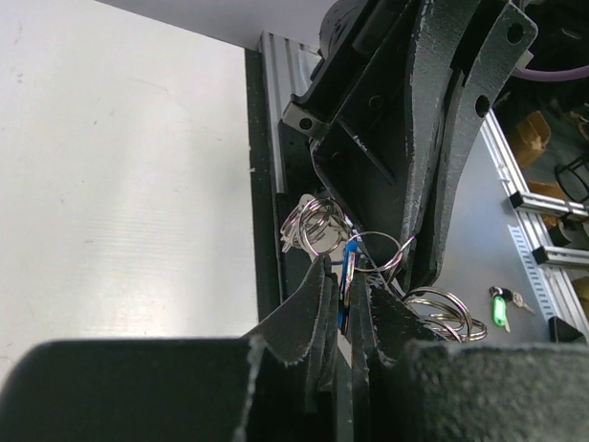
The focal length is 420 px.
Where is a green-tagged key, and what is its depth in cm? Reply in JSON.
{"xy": [499, 303], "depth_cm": 66.2}
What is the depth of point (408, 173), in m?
0.150
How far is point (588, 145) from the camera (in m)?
3.913
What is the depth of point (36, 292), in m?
0.360
